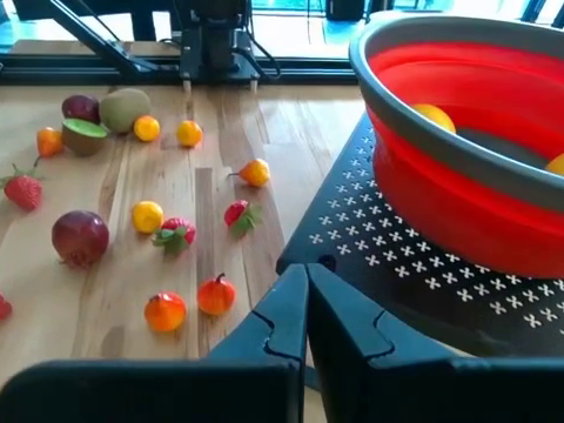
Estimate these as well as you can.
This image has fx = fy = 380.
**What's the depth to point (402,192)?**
198 millimetres.

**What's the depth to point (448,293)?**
192 millimetres.

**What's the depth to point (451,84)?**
264 millimetres.

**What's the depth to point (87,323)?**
304 millimetres.

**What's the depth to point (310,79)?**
654 millimetres.

